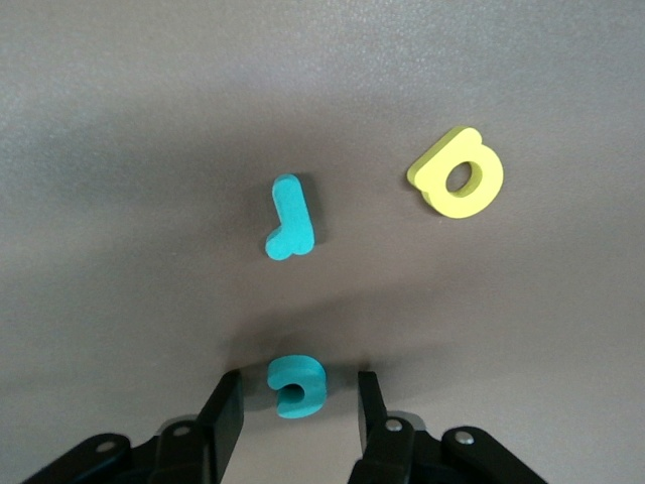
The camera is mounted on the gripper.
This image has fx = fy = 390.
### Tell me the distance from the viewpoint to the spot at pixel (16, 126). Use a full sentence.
The spot at pixel (16, 126) appears at a camera distance of 4.6 inches.

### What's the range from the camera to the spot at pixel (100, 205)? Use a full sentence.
From the viewpoint of this photo, the spot at pixel (100, 205) is 5.0 inches away.

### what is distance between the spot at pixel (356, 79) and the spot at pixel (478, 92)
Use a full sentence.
The distance separating the spot at pixel (356, 79) and the spot at pixel (478, 92) is roughly 1.5 inches.

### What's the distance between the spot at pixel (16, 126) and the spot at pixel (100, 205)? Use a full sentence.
The 3D distance between the spot at pixel (16, 126) and the spot at pixel (100, 205) comes to 1.2 inches.

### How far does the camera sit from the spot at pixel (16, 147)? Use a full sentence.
From the lens, the spot at pixel (16, 147) is about 4.7 inches away.

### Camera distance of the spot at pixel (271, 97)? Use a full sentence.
The spot at pixel (271, 97) appears at a camera distance of 4.6 inches.

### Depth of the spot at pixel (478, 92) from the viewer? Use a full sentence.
Seen from the camera, the spot at pixel (478, 92) lies at a depth of 4.8 inches.

